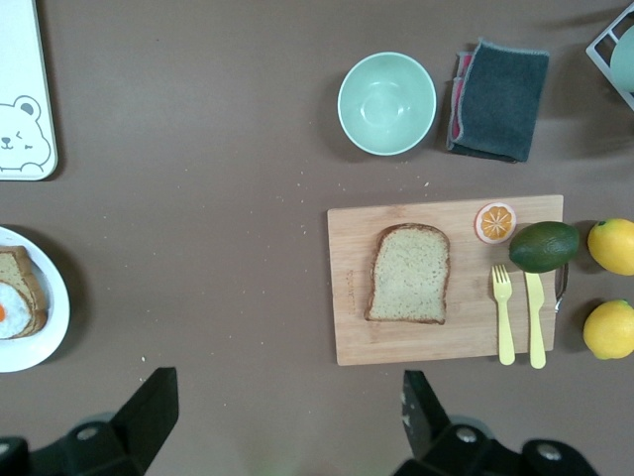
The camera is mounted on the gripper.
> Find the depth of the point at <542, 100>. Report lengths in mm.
513 millimetres
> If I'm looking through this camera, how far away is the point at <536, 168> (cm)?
53.1 centimetres
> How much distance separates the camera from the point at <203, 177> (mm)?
535 millimetres
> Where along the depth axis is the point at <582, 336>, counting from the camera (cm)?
58.5 centimetres
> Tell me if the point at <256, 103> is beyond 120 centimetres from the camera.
No
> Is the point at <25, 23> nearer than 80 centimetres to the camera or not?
Yes
